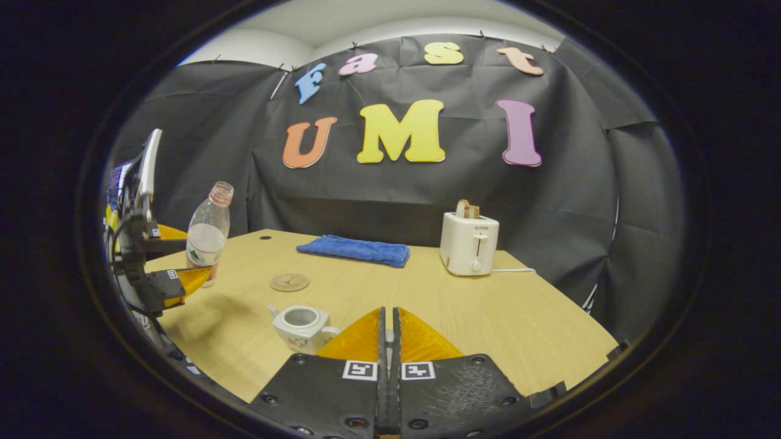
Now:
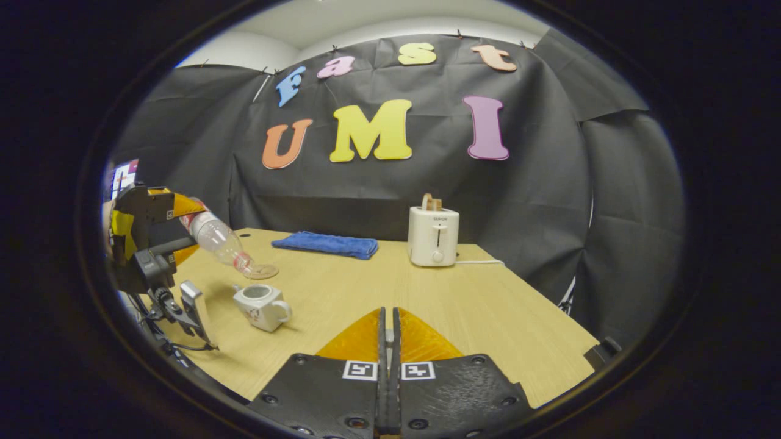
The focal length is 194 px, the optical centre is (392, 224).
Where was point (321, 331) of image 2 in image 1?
hidden
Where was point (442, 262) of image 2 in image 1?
[480, 271]
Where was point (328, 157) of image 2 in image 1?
[355, 157]
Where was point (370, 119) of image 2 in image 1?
[399, 119]
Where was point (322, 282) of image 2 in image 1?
[360, 294]
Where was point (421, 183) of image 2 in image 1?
[455, 188]
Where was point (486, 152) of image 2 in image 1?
[520, 157]
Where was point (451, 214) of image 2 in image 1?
[492, 223]
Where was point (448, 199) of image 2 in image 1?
[483, 205]
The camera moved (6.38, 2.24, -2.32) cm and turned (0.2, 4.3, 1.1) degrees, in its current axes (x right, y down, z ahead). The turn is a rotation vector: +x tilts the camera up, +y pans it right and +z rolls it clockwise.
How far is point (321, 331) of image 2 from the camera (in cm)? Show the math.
Same point in image 1: hidden, so can't triangulate
Depth by eye ≈ 22.2 cm
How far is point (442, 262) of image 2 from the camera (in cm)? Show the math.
Same point in image 1: (480, 271)
Lens distortion: too large to triangulate
Depth by eye ≈ 50.7 cm
